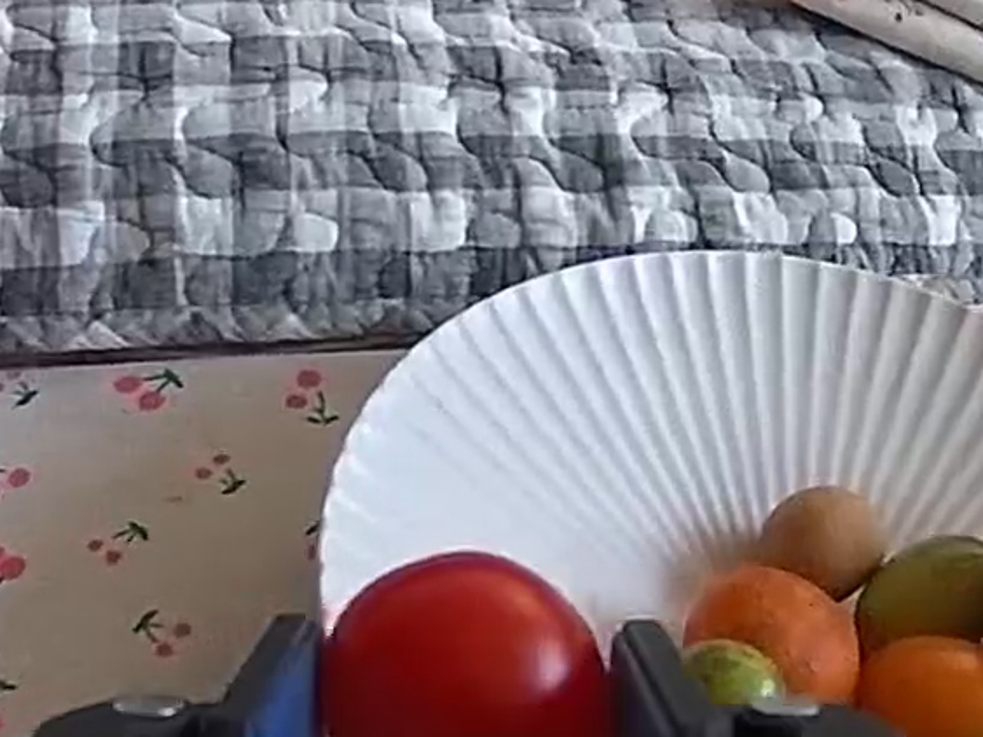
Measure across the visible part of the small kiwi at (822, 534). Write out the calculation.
Real span ~ 2.7 cm
Endpoints: (770, 512), (881, 560)
Apparent span = sqrt((881 - 770)**2 + (560 - 512)**2) = 121 px
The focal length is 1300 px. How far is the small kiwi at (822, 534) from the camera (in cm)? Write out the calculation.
Depth = focal length * real span / apparent span = 1300 * 2.7 / 121 = 29.0 cm
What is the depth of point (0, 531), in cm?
29.4
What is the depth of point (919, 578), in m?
0.266
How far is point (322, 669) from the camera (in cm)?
14.8
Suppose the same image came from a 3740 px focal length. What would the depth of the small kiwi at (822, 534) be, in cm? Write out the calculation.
Depth = focal length * real span / apparent span = 3740 * 2.7 / 121 = 83.5 cm
